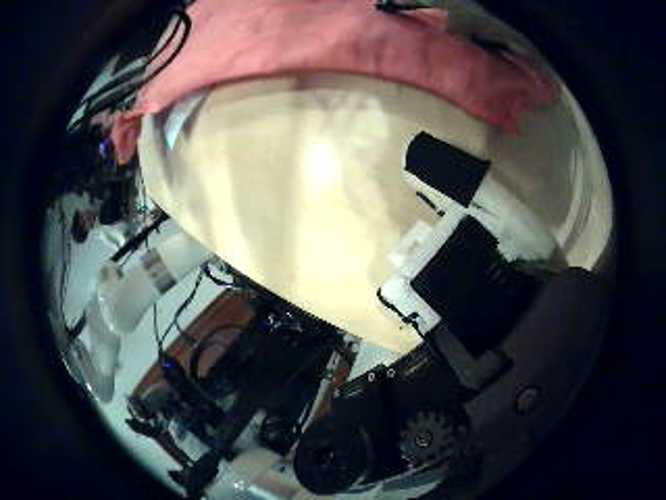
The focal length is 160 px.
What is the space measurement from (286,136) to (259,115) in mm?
29

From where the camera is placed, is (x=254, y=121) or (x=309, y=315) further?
(x=309, y=315)

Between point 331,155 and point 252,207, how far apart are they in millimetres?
86

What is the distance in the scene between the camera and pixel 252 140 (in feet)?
0.305

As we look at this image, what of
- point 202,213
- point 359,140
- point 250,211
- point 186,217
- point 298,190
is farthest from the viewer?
point 186,217

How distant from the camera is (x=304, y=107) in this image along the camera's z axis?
0.227ft

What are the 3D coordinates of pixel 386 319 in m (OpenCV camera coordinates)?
(0.055, 0.071, 0.136)

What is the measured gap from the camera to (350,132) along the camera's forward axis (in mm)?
69

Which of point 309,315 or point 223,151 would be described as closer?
point 223,151

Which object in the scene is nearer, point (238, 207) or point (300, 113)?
point (300, 113)

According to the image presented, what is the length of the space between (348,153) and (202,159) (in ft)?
0.518

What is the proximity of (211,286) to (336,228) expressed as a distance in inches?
74.90

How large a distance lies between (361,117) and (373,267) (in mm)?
94

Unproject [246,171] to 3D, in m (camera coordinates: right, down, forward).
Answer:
(-0.066, -0.060, 0.111)

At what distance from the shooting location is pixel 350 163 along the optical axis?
79 millimetres

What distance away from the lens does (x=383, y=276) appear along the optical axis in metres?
0.110

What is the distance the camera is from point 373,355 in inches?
6.96

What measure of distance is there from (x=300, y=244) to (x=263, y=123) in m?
0.095

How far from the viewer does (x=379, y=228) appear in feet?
0.302

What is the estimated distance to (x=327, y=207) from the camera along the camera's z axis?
0.099m

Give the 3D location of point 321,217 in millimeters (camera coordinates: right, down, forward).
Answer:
(-4, -19, 106)

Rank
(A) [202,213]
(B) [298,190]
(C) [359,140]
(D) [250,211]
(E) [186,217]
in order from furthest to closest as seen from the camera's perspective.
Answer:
(E) [186,217] > (A) [202,213] > (D) [250,211] > (B) [298,190] > (C) [359,140]

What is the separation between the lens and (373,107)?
0.190 feet
